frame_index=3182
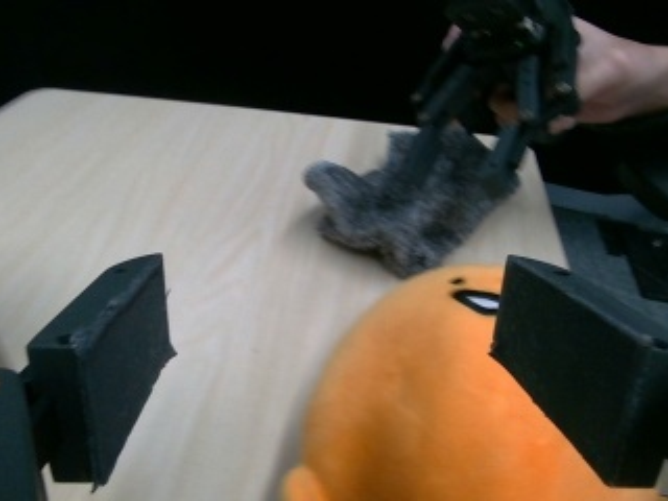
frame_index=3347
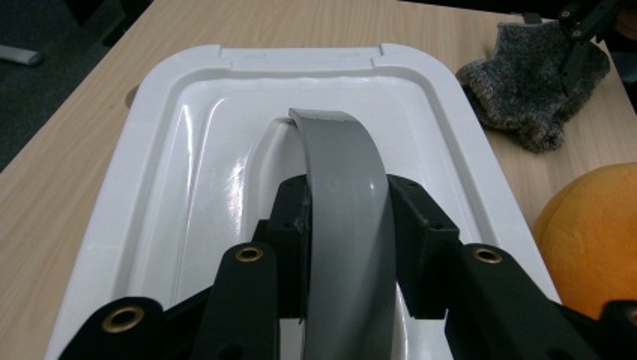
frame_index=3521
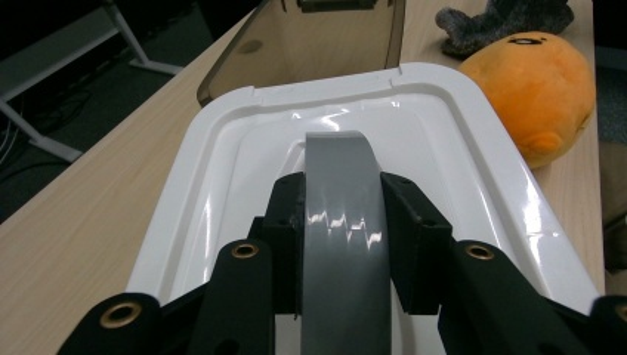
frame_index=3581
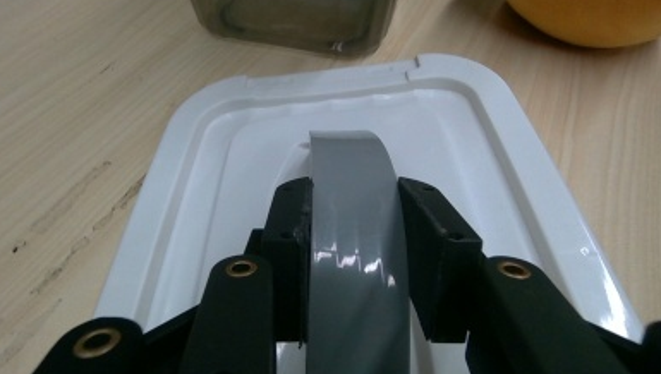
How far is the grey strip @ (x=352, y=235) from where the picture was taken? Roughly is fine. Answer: about 0.09 metres
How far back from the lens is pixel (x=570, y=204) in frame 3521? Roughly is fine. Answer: about 0.29 metres
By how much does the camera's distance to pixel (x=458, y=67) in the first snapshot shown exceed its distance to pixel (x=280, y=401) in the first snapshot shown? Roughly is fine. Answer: about 0.06 metres
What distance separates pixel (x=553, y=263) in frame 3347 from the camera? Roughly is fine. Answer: about 0.19 metres
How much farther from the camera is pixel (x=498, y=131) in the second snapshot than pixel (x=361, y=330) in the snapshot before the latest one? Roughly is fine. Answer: 0.25 metres
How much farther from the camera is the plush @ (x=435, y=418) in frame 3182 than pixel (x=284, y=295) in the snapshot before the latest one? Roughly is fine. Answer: 0.07 metres
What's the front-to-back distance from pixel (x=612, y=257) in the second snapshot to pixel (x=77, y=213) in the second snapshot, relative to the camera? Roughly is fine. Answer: about 0.10 metres
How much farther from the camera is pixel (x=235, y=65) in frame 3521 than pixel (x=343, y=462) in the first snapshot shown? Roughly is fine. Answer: 0.16 metres
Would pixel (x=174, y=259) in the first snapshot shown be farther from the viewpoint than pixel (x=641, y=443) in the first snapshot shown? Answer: yep
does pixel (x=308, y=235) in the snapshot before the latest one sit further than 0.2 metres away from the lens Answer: nope
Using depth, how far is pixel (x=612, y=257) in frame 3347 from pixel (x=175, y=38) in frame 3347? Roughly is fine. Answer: about 0.47 metres
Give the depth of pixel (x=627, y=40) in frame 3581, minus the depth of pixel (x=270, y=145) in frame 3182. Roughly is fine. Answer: -0.25 metres
